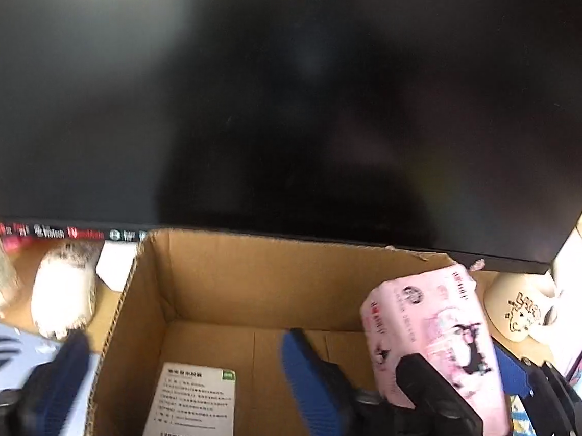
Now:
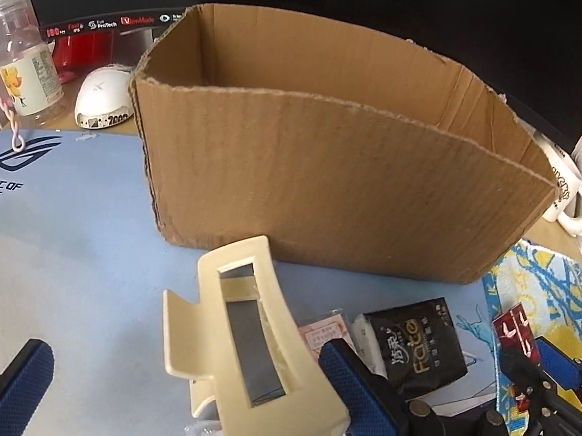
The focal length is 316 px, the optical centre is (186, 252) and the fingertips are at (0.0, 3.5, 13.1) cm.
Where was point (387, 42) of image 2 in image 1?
[359, 252]
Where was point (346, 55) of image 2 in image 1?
[317, 272]
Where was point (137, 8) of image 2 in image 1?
[84, 219]
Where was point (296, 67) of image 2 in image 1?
[260, 289]
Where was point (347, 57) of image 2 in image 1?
[318, 274]
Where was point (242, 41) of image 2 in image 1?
[203, 268]
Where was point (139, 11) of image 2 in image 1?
[87, 224]
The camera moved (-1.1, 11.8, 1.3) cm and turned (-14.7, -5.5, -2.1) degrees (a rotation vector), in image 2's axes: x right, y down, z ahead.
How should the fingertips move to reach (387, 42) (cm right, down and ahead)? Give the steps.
Same point in image 1: (359, 252)
Lens distortion: too large to triangulate
Depth ≈ 16.2 cm
Right of the camera ≈ 15.2 cm
Down from the camera ≈ -15.9 cm
From the fingertips = (right, down, depth) - fingertips = (15.2, -15.9, 16.2) - (0.0, 3.5, 13.1) = (15.2, -19.4, 3.1) cm
Between the fingers? no
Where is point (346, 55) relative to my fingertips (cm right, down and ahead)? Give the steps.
Same point in image 1: (317, 272)
Lens distortion: too large to triangulate
Depth ≈ 18.5 cm
Right of the camera ≈ 12.4 cm
Down from the camera ≈ -15.2 cm
From the fingertips = (right, down, depth) - fingertips = (12.4, -15.2, 18.5) - (0.0, 3.5, 13.1) = (12.4, -18.7, 5.4) cm
Between the fingers? no
